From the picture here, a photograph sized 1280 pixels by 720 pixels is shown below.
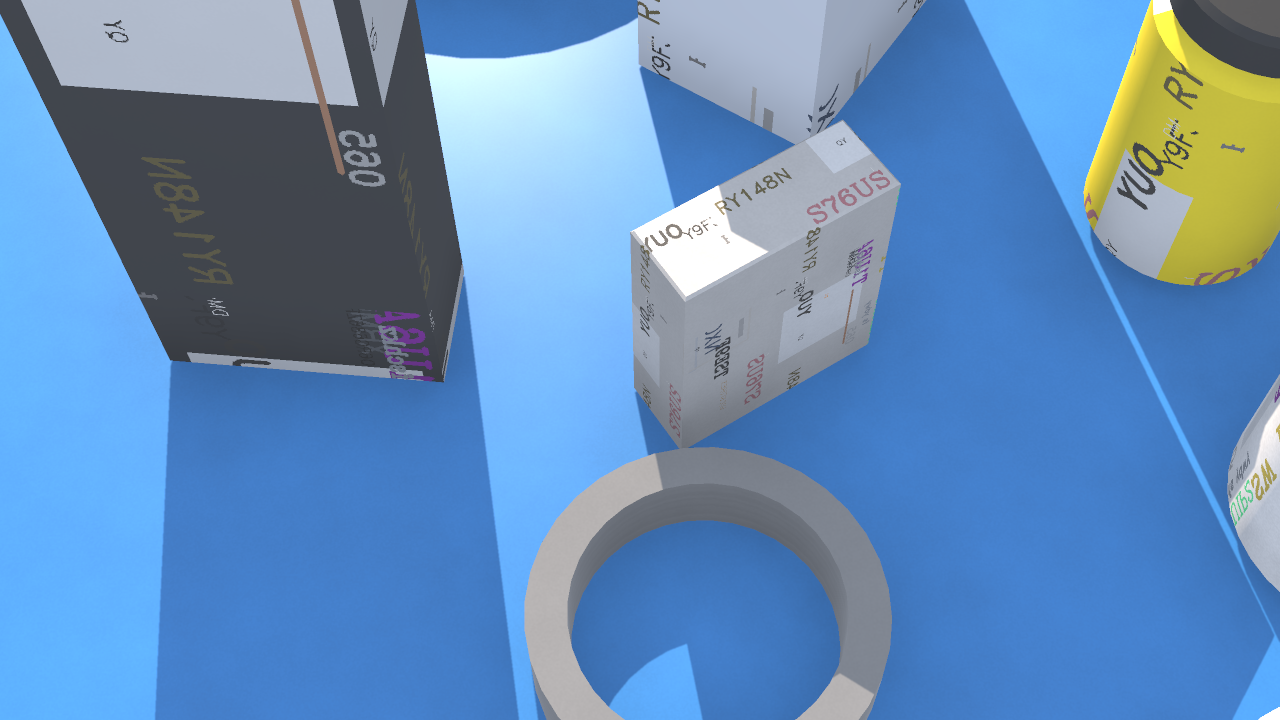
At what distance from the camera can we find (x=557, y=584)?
17.79 inches

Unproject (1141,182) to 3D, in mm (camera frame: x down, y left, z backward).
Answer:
(-53, -150, -496)

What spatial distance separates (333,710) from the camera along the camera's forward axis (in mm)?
459

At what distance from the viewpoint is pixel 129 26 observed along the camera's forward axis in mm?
383

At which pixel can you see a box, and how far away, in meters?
(759, 282), 0.443 meters

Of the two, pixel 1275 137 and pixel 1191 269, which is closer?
pixel 1275 137

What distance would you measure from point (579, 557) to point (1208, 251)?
8.46 inches

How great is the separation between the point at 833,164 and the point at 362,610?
18.3 centimetres

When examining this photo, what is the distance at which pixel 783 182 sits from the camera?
1.465 feet

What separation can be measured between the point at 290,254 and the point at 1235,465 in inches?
10.89

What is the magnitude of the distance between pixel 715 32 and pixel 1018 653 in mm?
218

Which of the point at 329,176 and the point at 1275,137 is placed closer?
the point at 329,176

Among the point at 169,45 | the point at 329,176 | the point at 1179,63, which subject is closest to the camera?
the point at 169,45

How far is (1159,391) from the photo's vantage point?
1.669 ft

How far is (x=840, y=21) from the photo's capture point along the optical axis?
20.34 inches

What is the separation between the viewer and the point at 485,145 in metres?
0.560

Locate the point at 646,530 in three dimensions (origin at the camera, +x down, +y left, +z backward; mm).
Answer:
(50, -2, -485)

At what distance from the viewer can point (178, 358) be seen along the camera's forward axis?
51.5 centimetres
